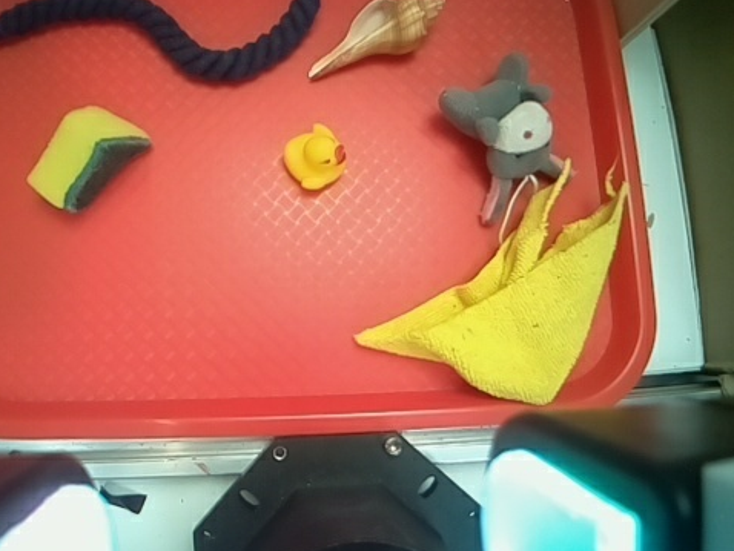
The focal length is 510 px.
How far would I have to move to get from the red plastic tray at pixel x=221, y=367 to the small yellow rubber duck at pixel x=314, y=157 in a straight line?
Around 12.5 centimeters, point to point.
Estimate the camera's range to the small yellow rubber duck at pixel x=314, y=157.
27.3 centimeters, roughly.
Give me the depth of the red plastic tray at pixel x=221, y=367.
Roughly 26.9 centimeters from the viewpoint.
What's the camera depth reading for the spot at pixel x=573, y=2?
Around 32.9 centimeters.
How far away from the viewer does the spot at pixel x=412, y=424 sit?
27.0 centimeters from the camera.
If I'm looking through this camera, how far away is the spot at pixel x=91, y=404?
I'd say 25.4 centimeters.
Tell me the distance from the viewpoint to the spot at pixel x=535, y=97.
Its depth is about 28.9 centimeters.
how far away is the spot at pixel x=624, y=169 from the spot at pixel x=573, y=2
Close to 11.6 centimeters.
